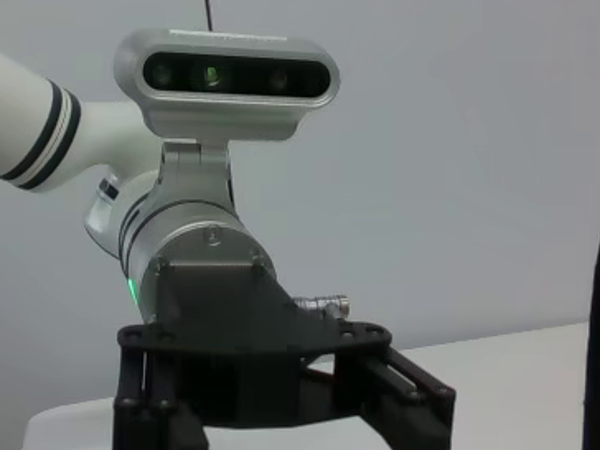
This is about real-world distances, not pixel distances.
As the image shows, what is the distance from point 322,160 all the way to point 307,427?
0.895ft

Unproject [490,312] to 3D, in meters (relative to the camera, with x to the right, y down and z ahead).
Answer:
(0.178, 0.081, 0.957)

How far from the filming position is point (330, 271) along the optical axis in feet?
3.050

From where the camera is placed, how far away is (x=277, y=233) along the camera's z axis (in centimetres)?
91.8

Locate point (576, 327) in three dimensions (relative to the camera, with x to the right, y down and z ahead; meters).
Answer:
(0.248, 0.091, 0.929)

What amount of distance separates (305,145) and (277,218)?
2.81 inches

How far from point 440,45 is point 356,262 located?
215 millimetres

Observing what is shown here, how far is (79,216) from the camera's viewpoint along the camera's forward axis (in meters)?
0.886

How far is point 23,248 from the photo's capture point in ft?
2.891

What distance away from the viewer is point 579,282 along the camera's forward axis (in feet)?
3.179

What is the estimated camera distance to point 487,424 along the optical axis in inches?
27.96

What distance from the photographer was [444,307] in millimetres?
950

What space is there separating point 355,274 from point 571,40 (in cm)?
29.7

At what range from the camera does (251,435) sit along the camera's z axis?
73.3 centimetres

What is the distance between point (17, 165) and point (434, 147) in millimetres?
482

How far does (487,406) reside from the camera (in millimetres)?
748

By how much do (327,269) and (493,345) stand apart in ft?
0.528

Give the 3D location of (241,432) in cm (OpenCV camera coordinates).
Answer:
(-4.3, 15.2, 74.2)
